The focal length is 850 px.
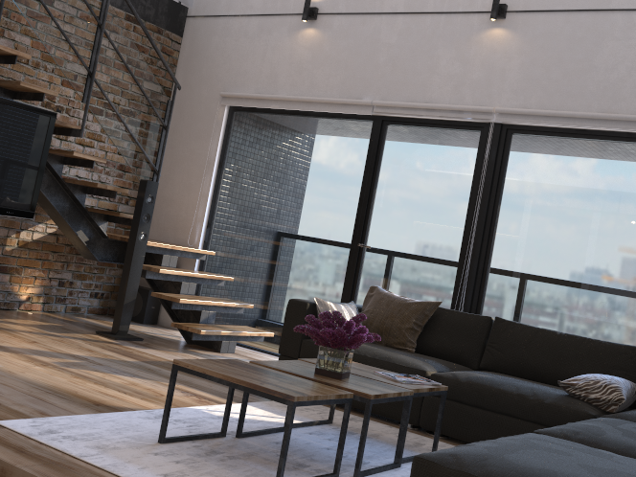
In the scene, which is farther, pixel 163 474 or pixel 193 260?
pixel 193 260

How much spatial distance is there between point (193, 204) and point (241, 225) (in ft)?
1.82

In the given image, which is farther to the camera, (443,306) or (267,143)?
(267,143)

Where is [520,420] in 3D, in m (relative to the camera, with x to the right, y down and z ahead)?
(1.07, 0.96, 4.49)

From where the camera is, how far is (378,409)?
16.3 ft

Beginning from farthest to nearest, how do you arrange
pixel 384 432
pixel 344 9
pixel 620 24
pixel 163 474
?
1. pixel 344 9
2. pixel 620 24
3. pixel 384 432
4. pixel 163 474

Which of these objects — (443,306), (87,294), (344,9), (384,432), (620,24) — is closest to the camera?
(384,432)

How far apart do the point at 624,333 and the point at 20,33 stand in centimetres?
497

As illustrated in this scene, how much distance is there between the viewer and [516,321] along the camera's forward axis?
5910mm

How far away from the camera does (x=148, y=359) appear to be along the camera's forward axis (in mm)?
5692

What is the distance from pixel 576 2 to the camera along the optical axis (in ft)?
19.1

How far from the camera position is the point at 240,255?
7360 mm

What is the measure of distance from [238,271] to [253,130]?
1238 millimetres

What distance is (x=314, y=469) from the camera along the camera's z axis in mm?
3574

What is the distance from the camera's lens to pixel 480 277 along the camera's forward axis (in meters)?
6.06

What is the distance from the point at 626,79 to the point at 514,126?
0.84m

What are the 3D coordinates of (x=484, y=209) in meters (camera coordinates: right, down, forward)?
(1.20, -0.21, 6.08)

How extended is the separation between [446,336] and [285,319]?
106 cm

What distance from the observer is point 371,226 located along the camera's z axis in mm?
6670

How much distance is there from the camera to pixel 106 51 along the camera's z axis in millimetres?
6102

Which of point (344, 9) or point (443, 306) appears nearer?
point (443, 306)

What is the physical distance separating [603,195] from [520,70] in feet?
3.58

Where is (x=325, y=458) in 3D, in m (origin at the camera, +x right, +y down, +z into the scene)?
(0.03, 0.97, 3.81)
